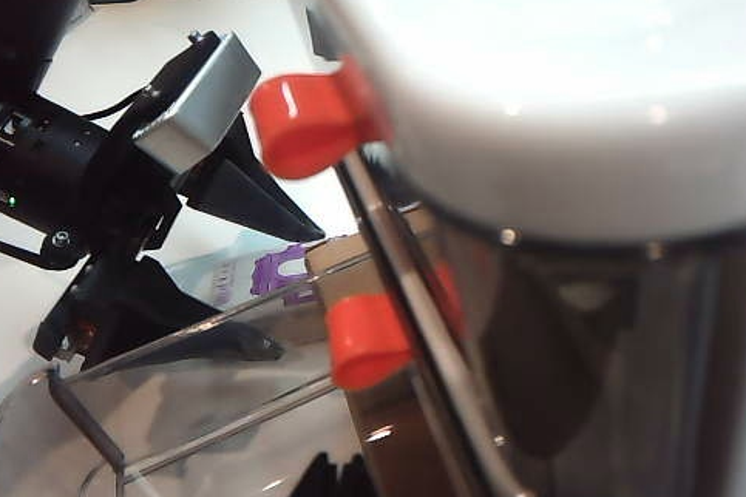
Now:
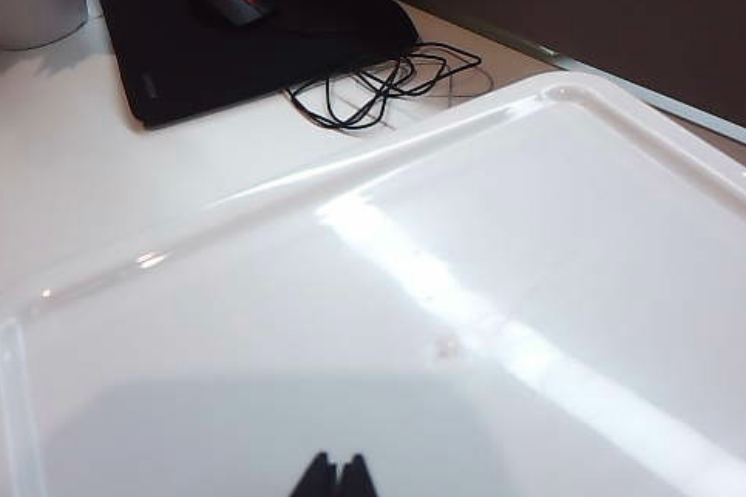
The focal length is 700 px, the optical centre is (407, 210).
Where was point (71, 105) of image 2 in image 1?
[265, 16]
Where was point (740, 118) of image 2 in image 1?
out of view
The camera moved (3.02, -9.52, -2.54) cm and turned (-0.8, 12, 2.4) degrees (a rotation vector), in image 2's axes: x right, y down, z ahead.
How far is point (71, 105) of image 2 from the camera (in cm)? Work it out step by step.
Match in image 1: (265, 16)
Lens distortion: small
Without the rotation = (265, 16) rotated by (0.8, -12, -2.4) degrees = (93, 1)
Shift in y = 1 - 105 = -104 px
Pixels from centre = 1 - 210 = -209 px
Depth = (focal length * move down - pixels from centre * move ahead) / shift = (700 * (-9.52) - (-209) * (-2.54)) / (-104) = (-6664 - 530.86) / (-104) = -7194.86 / (-104) = 69.2 cm
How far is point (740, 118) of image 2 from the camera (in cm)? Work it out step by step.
Match in image 1: out of view, so can't triangulate
Depth ~ 53.1 cm
